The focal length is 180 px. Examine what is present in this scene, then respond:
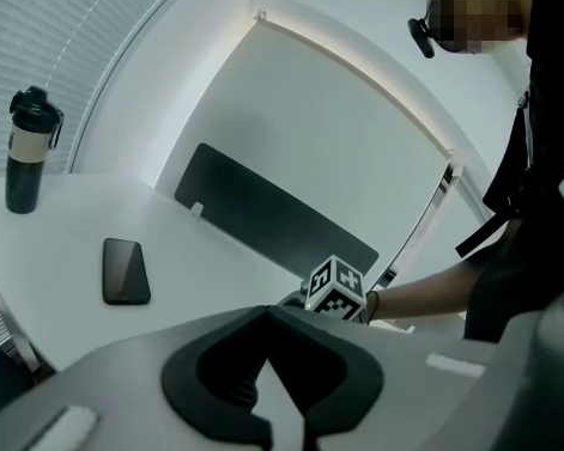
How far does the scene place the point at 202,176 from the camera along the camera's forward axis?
58.5 cm

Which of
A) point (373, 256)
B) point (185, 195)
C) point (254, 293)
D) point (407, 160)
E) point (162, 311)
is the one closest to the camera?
point (162, 311)

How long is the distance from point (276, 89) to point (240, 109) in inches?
7.27

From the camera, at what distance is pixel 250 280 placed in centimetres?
47.9

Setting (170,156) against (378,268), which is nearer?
(170,156)

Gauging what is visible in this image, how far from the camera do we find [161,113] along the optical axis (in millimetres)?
566

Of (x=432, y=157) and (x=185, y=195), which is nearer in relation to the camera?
(x=185, y=195)

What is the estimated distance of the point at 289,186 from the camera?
781 millimetres

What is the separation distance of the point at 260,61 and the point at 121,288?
96.7cm

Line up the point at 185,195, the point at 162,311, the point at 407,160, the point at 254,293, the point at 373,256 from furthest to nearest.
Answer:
1. the point at 407,160
2. the point at 373,256
3. the point at 185,195
4. the point at 254,293
5. the point at 162,311

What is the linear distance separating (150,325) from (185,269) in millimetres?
162

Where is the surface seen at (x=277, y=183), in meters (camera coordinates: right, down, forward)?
(-0.020, -0.184, 0.776)

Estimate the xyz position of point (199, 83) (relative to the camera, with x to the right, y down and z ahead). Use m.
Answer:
(-0.367, -0.648, 0.640)

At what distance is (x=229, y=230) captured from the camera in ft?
2.086

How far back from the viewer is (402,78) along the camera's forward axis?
0.611m

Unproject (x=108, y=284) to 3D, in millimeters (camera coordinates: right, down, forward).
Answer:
(-257, 90, 197)

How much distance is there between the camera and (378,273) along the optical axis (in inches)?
36.19

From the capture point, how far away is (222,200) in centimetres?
60.8

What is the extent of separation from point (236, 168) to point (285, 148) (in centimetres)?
27.2

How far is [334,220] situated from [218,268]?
1.899 feet

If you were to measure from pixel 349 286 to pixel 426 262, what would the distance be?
1.123 metres

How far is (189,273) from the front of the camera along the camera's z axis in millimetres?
355

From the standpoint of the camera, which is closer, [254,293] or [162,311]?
[162,311]
